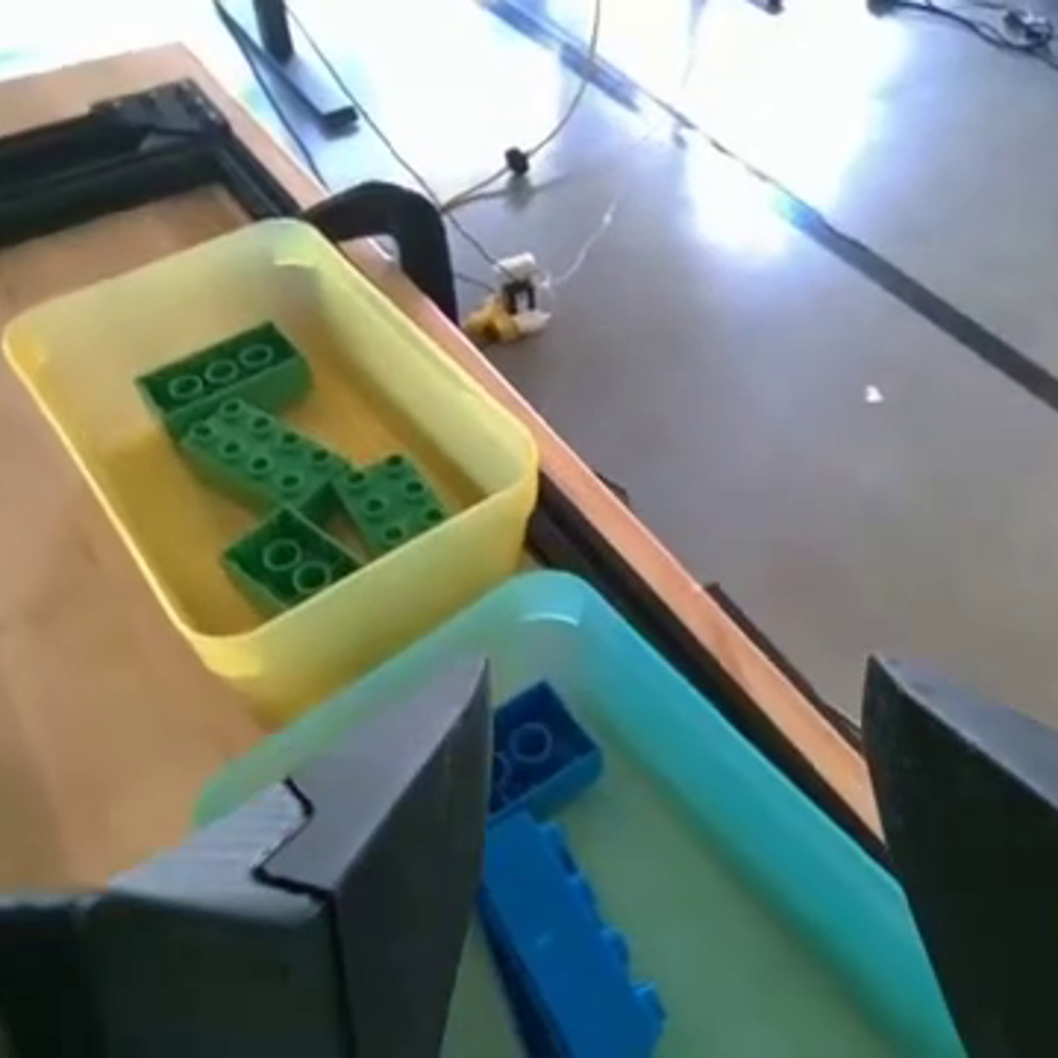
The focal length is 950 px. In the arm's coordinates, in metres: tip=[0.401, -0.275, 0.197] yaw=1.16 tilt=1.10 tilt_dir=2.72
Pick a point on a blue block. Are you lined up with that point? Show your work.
Blue block: at (589, 1012)
Where the gripper would land, going straight down: below the image
Gap right in the image ≈ -0.009 m
Gap up in the image ≈ 0.007 m
Image right, in the arm's axes = (cos(yaw), sin(yaw)) = (cos(1.16), sin(1.16)) = (0.399, 0.917)
Image up, in the arm's axes = (-sin(yaw), cos(yaw)) = (-0.917, 0.399)
Move = gap right × image right + gap up × image up = -0.009 × (0.399, 0.917) + 0.007 × (-0.917, 0.399) = (-0.010, -0.005) m
New position = tip + move = (0.401, -0.275) + (-0.010, -0.005) = (0.391, -0.280) m
Distance to move = √((-0.010)² + (-0.005)²) = 0.011 m
Lined up (within 0.02 m)? 0.011 < 0.02, so yes
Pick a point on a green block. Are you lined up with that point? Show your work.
Green block: at (392, 504)
Where the gripper would land, going straight down: below the image
Gap right in the image ≈ -0.085 m
Gap up in the image ≈ 0.192 m
Image right, in the arm's axes = (cos(yaw), sin(yaw)) = (cos(1.16), sin(1.16)) = (0.399, 0.917)
Image up, in the arm's axes = (-sin(yaw), cos(yaw)) = (-0.917, 0.399)
Move = gap right × image right + gap up × image up = -0.085 × (0.399, 0.917) + 0.192 × (-0.917, 0.399) = (-0.210, -0.001) m
New position = tip + move = (0.401, -0.275) + (-0.210, -0.001) = (0.191, -0.276) m
Distance to move = √((-0.210)² + (-0.001)²) = 0.210 m
Lined up (within 0.02 m)? 0.210 ≥ 0.02, so no
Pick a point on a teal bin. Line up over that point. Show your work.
Teal bin: at (759, 912)
Where the gripper would land, going straight down: below the image
Gap right in the image ≈ 0.043 m
Gap up in the image ≈ 0.048 m
Image right, in the arm's axes = (cos(yaw), sin(yaw)) = (cos(1.16), sin(1.16)) = (0.399, 0.917)
Image up, in the arm's axes = (-sin(yaw), cos(yaw)) = (-0.917, 0.399)
Move = gap right × image right + gap up × image up = 0.043 × (0.399, 0.917) + 0.048 × (-0.917, 0.399) = (-0.027, 0.059) m
New position = tip + move = (0.401, -0.275) + (-0.027, 0.059) = (0.374, -0.216) m
Distance to move = √((-0.027)² + 0.059²) = 0.065 m
Lined up before moving (within 0.02 m)? 0.065 ≥ 0.02, so no
